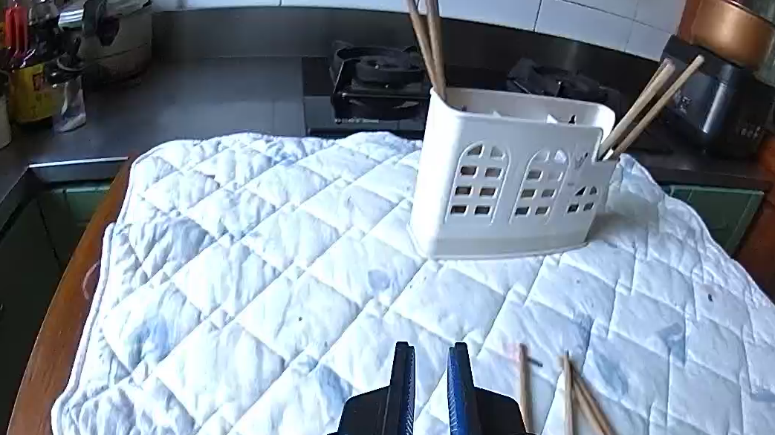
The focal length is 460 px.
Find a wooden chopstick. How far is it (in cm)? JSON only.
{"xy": [620, 148], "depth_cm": 41.0}
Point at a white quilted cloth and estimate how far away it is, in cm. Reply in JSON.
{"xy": [261, 275], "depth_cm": 36.4}
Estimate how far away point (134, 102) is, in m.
0.66
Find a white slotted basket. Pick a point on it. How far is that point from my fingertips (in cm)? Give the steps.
Where the fingertips would meet: pixel (429, 361), depth ≈ 13.1 cm
White slotted basket: pixel (509, 181), depth ≈ 38.6 cm
Forward = object depth - fingertip depth = 38.6 - 13.1 = 25.5 cm
Right of the fingertips ≈ 6.8 cm
Down from the fingertips ≈ -8.6 cm
Distance = √(forward² + right² + down²) = √(25.5² + 6.8² + (-8.6)²) = 27.8 cm
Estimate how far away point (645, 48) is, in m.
1.22
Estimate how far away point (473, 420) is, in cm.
8.8
